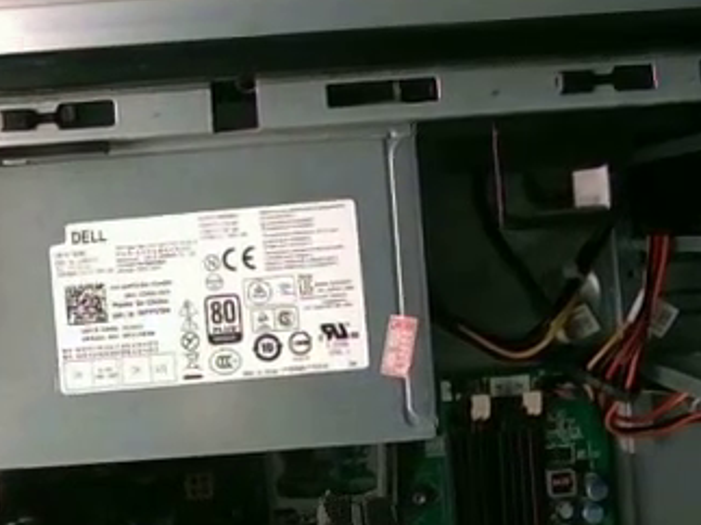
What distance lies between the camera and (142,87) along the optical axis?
0.202 m

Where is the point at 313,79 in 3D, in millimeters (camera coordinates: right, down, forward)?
(-9, -44, 205)

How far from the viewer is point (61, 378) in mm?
213

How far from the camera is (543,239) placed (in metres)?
0.373

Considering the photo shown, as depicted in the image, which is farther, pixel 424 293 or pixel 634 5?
pixel 634 5

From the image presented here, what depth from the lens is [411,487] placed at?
36.2 centimetres

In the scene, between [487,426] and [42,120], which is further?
[487,426]

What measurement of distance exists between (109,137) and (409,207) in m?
0.076

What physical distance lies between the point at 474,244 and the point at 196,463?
147 millimetres

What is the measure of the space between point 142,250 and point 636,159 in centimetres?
21.9

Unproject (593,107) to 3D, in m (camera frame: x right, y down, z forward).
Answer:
(0.059, -0.038, 0.212)

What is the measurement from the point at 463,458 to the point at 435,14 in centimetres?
19.1

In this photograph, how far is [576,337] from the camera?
1.214ft

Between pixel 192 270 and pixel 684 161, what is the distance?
190mm

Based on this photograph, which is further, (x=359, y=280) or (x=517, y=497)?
(x=517, y=497)

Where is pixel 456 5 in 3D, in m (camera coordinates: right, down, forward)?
(0.047, -0.114, 0.377)

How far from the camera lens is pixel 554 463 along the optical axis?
14.30 inches

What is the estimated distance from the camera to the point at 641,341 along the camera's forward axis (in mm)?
323

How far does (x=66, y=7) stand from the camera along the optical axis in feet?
1.200

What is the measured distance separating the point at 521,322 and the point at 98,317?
210 mm

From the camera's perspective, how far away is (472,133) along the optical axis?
0.761ft
